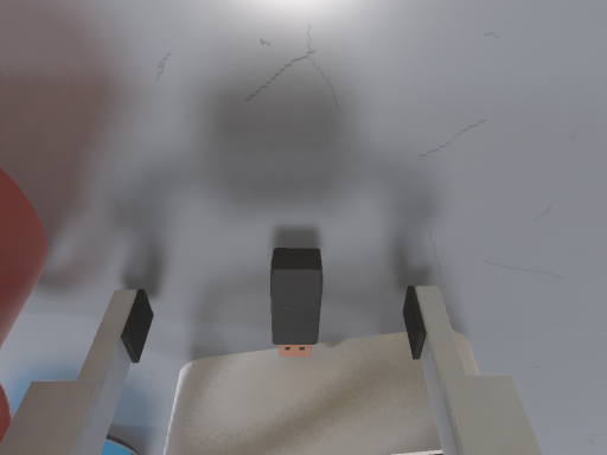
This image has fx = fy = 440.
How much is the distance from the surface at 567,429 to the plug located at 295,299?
About 18.9 cm.
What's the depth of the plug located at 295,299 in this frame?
About 13.8 cm.
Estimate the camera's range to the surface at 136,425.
About 22.0 cm.
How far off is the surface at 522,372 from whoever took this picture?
About 19.1 cm.
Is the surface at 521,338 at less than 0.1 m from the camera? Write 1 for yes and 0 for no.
0
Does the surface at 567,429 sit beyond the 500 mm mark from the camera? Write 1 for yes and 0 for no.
0
